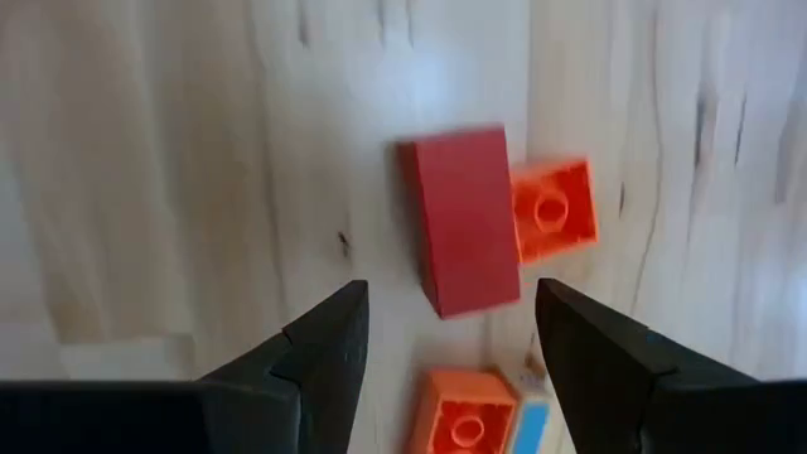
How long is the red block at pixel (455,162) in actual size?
5.7 centimeters

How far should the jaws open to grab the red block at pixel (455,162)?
2.9 centimeters

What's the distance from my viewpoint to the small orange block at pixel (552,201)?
14.4 centimeters

